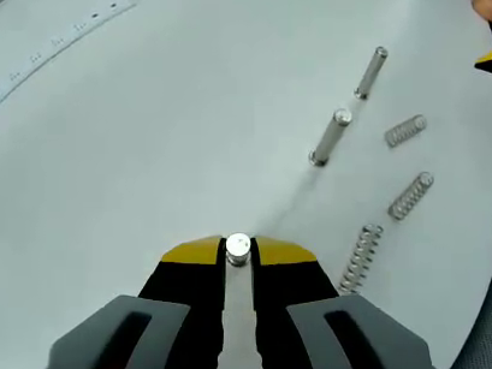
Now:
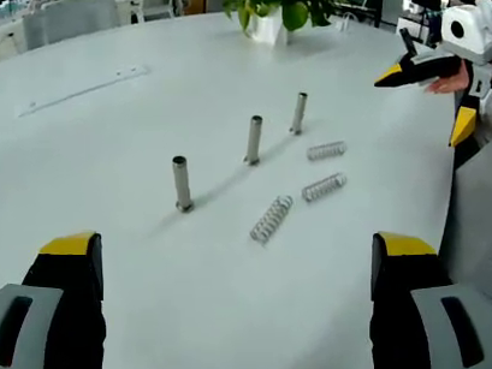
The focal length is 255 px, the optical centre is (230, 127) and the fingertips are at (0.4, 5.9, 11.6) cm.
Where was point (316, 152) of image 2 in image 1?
[395, 134]
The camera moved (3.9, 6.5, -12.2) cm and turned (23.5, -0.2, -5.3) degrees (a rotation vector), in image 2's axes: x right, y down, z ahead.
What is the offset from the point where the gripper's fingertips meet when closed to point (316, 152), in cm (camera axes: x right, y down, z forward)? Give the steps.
Match in image 1: (395, 134)
Lens distortion: noticeable, but triangulation still works here
Without the rotation = (395, 134) rotated by (-23.5, 0.2, 5.3) degrees = (409, 265)
Disparity in y = 265 - 152 = 113 px
Pixels from centre = 265 - 127 = 138 px
Depth = (focal length × move down - pixels from centre × move ahead) / disparity = (255 × 6.5 - 138 × (-12.2)) / 113 = (1657.5 - (-1683.6)) / 113 = 3341.1 / 113 = 29.6 cm
Right of the camera ≈ 10.5 cm
Down from the camera ≈ 2.9 cm
Offset = (right, down, depth) - fingertips = (10.5, 2.9, 29.6) - (0.4, 5.9, 11.6) = (10.1, -3.0, 18.0) cm
Is that point where the fingertips would close? no
